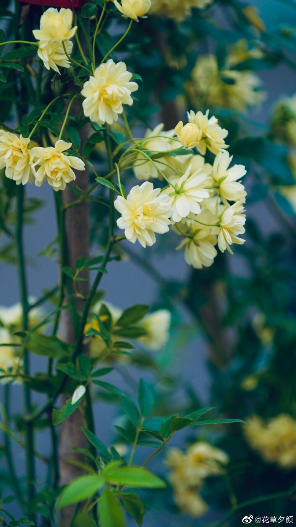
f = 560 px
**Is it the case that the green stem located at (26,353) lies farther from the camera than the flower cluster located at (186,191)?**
yes

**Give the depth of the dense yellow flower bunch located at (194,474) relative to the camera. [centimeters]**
About 43.7 cm from the camera.

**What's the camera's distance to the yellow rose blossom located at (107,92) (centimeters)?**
The camera is 23.4 cm from the yellow rose blossom located at (107,92).

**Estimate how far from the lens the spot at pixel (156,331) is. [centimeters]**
It's roughly 39.7 cm from the lens.

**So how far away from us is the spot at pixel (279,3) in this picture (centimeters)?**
Approximately 40.3 cm.

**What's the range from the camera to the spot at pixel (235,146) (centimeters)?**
About 38.1 cm.

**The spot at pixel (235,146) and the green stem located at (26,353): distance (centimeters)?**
Around 19.4 cm, point to point.

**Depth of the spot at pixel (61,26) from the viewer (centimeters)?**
Depth: 23.7 cm.

